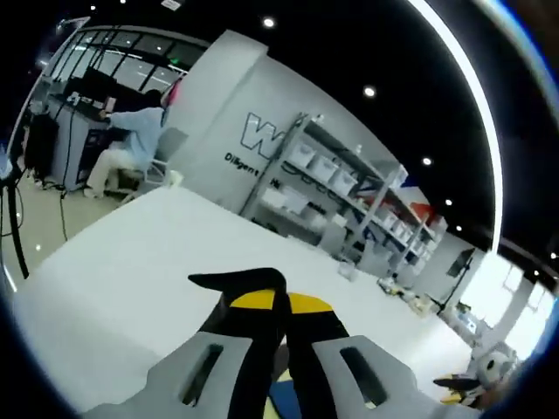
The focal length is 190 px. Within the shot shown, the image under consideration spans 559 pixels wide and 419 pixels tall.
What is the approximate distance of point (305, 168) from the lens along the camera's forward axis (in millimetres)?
2108

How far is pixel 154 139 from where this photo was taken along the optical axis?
4.670 feet

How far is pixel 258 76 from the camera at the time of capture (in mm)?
2148

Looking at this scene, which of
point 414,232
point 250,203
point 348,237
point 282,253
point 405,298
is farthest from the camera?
point 414,232

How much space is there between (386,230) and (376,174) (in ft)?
3.214

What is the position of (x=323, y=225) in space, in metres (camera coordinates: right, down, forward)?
(0.529, 0.226, 2.390)

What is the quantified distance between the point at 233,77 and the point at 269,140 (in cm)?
105.0

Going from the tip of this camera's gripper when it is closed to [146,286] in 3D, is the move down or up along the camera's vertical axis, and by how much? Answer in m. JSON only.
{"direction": "down", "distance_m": 0.094}

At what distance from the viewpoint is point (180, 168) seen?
6.856ft

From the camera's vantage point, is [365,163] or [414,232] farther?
[414,232]

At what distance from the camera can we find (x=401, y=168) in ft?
8.333

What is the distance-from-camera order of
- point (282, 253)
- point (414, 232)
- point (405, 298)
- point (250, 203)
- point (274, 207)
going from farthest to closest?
1. point (414, 232)
2. point (250, 203)
3. point (274, 207)
4. point (405, 298)
5. point (282, 253)

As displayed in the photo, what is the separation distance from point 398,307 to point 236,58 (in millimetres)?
3098

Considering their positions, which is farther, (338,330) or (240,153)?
(240,153)

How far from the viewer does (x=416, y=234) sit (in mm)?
3001

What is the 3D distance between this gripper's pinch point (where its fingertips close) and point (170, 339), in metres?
0.239

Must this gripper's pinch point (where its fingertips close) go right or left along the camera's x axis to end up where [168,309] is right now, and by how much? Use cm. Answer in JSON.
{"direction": "left", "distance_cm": 19.9}

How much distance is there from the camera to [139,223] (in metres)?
0.387

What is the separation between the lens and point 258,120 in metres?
2.361

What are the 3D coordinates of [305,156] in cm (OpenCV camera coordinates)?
(25.7, -60.5, 210.1)

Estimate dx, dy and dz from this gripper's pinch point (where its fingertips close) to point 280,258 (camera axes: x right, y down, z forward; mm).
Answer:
(-8, 159, 627)

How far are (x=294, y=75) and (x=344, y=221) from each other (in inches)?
89.99

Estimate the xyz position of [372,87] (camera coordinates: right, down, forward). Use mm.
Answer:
(1427, -1930, 2248)

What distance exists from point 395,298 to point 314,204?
6.721ft

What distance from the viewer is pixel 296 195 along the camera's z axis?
239.1 cm

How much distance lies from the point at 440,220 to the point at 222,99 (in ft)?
18.928

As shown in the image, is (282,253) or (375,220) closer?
(282,253)
